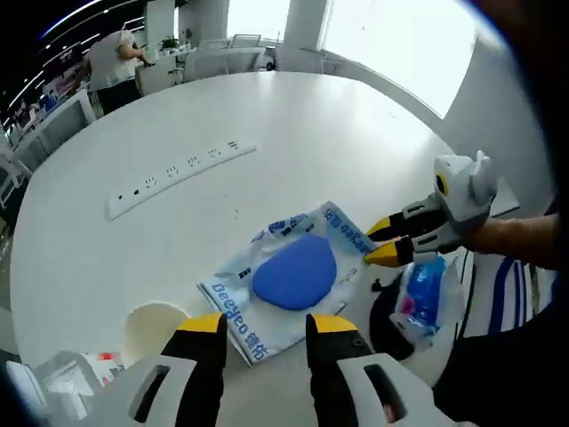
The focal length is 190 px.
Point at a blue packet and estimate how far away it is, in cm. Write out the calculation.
Pixel: (289, 276)
Edge pixels: (277, 250), (319, 301)
Apparent size = sqrt((319 - 277)^2 + (301 - 250)^2) = 66 px
Real size ≈ 7.9 cm
Depth = focal length * real size / apparent size = 190 * 7.9 / 66 = 22.7 cm
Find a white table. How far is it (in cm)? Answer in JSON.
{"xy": [292, 116], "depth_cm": 45.0}
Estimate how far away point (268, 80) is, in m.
0.641
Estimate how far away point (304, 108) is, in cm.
49.4
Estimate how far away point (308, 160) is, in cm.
34.9
